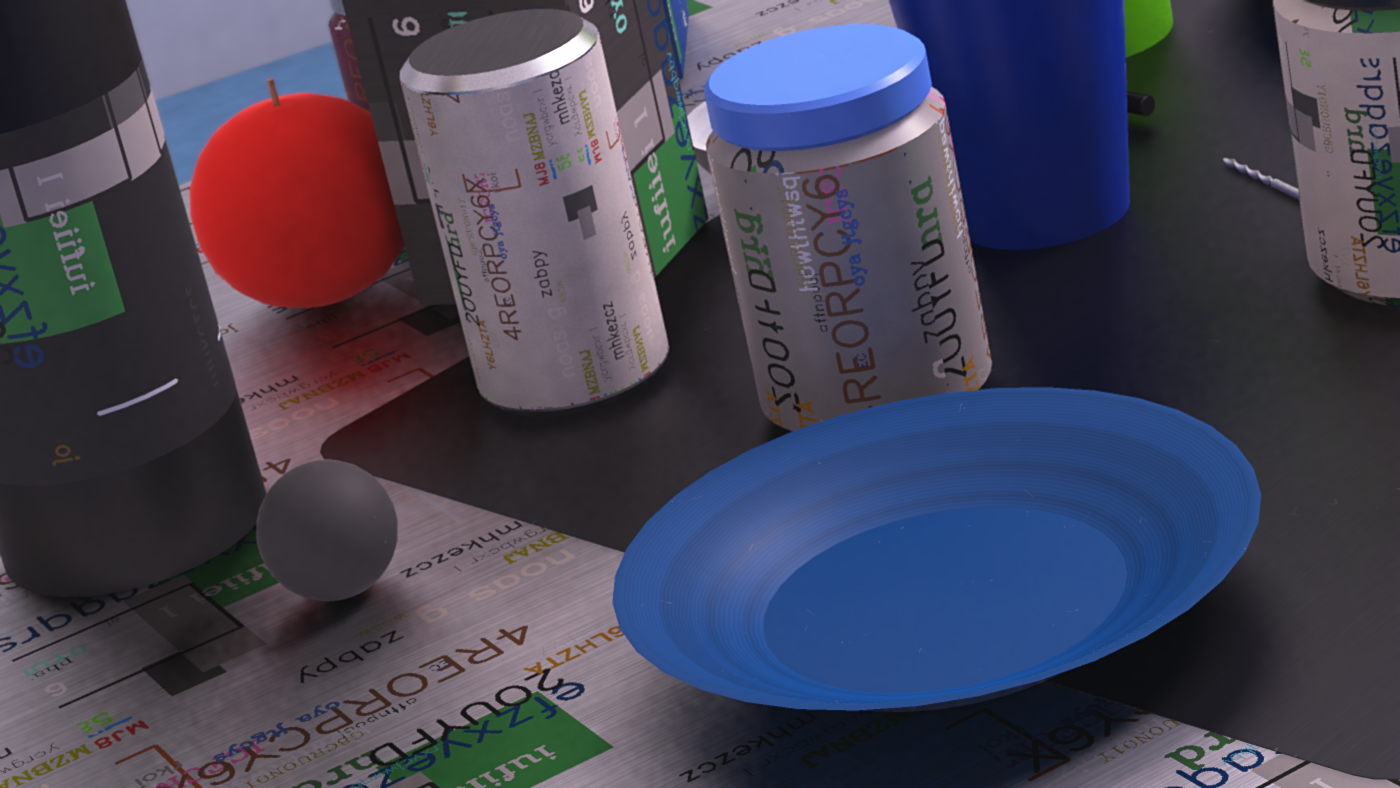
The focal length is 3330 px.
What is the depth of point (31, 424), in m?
1.028
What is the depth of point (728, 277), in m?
1.182
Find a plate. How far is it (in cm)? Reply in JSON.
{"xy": [936, 549], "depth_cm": 95.9}
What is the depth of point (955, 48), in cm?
111.6
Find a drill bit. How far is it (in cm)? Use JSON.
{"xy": [1264, 179], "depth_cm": 116.1}
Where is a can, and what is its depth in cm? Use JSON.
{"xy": [536, 211], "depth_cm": 106.9}
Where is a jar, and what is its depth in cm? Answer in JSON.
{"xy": [844, 223], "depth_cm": 100.2}
